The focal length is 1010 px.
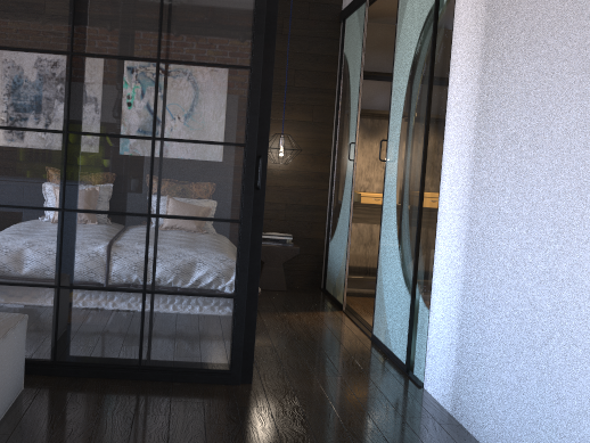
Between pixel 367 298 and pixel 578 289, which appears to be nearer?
pixel 578 289

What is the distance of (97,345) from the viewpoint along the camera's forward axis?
493 centimetres

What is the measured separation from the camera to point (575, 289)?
3.34 metres

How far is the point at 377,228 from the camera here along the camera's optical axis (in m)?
9.32

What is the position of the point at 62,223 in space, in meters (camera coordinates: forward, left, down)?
(4.87, 1.13, 0.01)

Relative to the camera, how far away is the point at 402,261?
5.92 metres

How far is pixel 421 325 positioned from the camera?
18.0 ft

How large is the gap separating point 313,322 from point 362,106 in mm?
2751

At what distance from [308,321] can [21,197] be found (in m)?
2.90

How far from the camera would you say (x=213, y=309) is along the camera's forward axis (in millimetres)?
4985

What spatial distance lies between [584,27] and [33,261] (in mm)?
2801

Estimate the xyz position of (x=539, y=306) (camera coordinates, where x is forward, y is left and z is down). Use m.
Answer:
(3.67, -0.89, 0.31)

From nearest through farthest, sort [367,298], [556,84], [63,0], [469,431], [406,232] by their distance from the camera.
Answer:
[556,84] → [469,431] → [63,0] → [406,232] → [367,298]

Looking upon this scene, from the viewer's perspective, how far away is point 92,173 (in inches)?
192

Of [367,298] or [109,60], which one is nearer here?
[109,60]

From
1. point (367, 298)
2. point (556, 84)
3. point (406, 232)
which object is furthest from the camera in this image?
point (367, 298)

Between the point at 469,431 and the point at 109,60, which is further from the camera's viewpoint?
the point at 109,60

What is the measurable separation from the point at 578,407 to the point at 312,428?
1.35 meters

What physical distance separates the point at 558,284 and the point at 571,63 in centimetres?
77

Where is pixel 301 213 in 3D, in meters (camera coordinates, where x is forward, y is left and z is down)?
(9.25, -0.06, -0.07)

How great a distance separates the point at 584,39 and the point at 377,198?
5.42m

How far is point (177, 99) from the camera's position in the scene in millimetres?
4901

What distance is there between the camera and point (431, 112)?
5.62 meters
